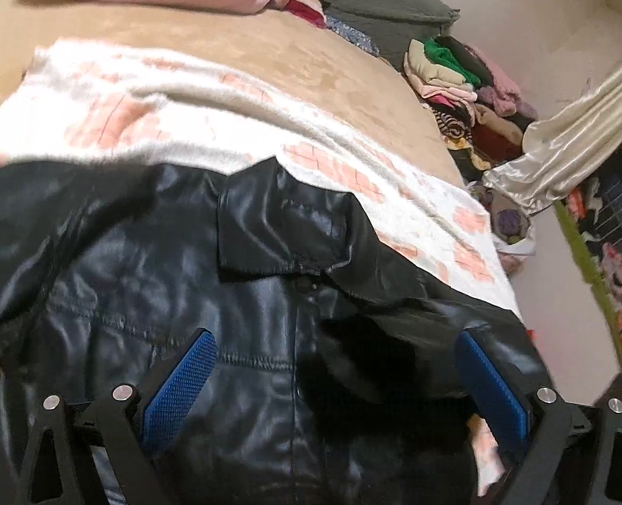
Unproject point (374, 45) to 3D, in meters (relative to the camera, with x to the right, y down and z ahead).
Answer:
(0.359, -1.247, 1.408)

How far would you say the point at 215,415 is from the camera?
6.86 inches

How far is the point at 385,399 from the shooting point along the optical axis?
0.236m

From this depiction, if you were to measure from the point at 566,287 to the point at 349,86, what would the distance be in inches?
64.61

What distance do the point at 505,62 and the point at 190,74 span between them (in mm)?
2370

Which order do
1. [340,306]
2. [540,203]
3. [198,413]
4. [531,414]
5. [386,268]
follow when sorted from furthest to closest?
[540,203]
[386,268]
[340,306]
[198,413]
[531,414]

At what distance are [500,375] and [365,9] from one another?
192.9cm

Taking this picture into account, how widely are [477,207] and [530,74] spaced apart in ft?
6.654

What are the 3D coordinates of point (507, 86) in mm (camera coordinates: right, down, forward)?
(1087, -951, 1179)

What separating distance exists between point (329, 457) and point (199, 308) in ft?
0.516

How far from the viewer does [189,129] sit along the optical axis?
1.019 ft

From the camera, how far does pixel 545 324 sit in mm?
1309

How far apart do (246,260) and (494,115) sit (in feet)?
5.676

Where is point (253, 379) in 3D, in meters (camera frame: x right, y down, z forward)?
(-0.045, 0.096, 0.204)

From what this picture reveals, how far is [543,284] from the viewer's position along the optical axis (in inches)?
54.83

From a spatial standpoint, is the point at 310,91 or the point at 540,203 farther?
the point at 540,203

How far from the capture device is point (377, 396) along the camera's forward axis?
23.5cm

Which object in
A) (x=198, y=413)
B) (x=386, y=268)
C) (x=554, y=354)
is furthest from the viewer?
(x=554, y=354)

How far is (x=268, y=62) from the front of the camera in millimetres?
563

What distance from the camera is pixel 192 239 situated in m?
0.233

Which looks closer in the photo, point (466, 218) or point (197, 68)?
point (197, 68)

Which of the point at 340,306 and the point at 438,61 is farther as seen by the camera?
the point at 438,61

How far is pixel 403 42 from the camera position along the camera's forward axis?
4.688 feet
